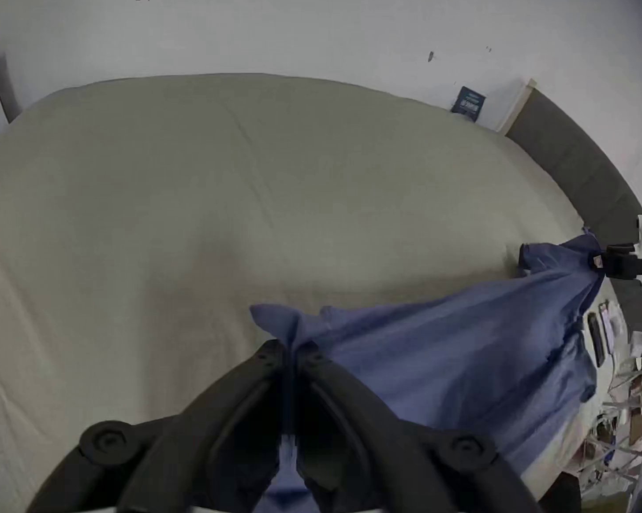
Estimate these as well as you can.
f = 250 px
Comparing the surface at (189, 348) with the surface at (273, 138), the nearer to the camera is the surface at (189, 348).
The real-world distance between the surface at (189, 348) and the surface at (444, 248) is approximately 35 cm.
Seen from the camera, the surface at (94, 338) lies at a depth of 17 cm.
The depth at the surface at (298, 37) is 56 cm.
The camera is separated from the surface at (366, 175) by 40 cm.
